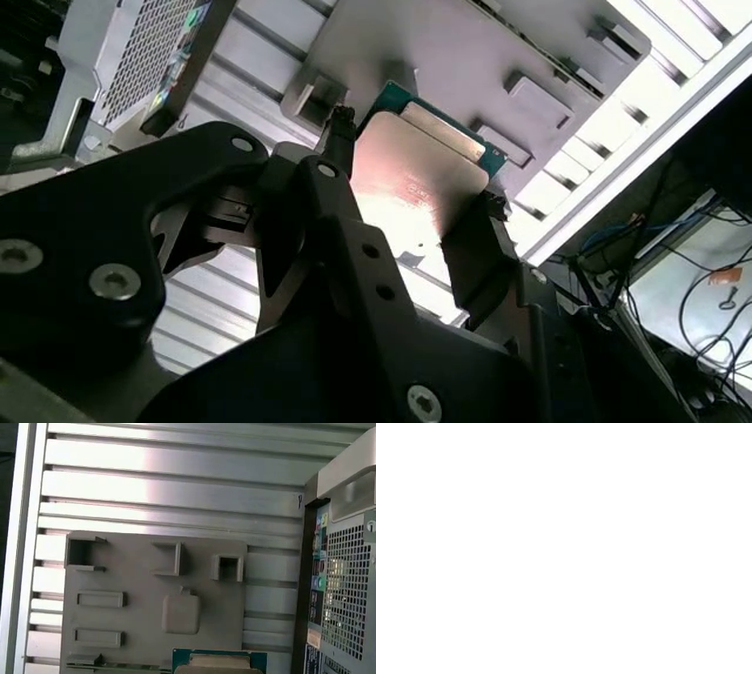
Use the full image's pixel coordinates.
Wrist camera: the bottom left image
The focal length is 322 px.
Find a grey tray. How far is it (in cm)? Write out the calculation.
Location: (119, 636)
Endpoints: (63, 616), (242, 624)
Apparent size = √((242 − 63)² + (624 − 616)²) = 179 px
Physical size ≈ 21.6 cm
Distance = focal length × physical size ÷ apparent size = 322 × 21.6 ÷ 179 = 38.9 cm
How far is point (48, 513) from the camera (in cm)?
39.8
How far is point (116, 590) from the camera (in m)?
0.388
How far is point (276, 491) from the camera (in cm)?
39.7
